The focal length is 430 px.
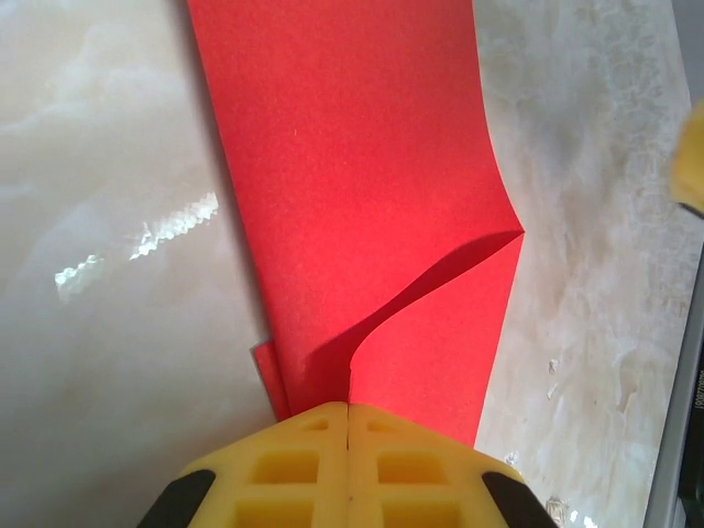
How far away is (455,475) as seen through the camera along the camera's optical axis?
0.064m

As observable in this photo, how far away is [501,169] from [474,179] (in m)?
0.021

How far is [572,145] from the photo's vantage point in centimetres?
20.9

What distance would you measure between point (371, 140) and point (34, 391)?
0.292 feet

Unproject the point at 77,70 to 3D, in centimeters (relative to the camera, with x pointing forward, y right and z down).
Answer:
(6.9, -4.3, -3.2)

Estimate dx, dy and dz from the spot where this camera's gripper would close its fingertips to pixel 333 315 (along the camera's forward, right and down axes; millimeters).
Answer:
(7, -3, -23)

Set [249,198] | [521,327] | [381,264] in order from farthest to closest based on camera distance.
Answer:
[521,327] → [381,264] → [249,198]

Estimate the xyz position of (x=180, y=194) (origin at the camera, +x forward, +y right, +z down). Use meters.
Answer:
(0.080, -0.030, -0.014)

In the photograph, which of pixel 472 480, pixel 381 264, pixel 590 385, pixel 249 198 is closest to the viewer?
pixel 472 480

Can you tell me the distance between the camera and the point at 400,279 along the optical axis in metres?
0.118

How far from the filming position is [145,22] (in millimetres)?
77

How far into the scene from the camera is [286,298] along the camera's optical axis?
9.2 cm

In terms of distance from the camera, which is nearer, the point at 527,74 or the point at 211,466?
the point at 211,466

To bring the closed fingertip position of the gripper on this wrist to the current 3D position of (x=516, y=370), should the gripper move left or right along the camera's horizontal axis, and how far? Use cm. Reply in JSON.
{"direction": "right", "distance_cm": 6.2}

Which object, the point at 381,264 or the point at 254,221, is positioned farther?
the point at 381,264

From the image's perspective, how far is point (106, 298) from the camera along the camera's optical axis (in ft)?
0.230

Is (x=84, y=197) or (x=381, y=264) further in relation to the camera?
(x=381, y=264)

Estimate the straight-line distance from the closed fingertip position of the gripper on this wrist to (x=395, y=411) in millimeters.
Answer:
22

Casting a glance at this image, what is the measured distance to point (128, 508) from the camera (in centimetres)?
7.0

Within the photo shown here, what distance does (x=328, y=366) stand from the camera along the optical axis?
9.9 centimetres

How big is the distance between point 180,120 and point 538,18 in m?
0.184

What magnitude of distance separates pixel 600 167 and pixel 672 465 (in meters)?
0.207

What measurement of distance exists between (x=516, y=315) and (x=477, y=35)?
0.103m

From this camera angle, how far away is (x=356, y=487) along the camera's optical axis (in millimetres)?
60

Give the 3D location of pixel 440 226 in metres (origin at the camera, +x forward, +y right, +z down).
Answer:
(0.132, 0.029, -0.013)

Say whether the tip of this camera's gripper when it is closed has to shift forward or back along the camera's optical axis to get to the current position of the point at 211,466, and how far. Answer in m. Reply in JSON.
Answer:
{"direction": "back", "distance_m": 0.029}

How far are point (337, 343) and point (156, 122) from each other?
0.059 metres
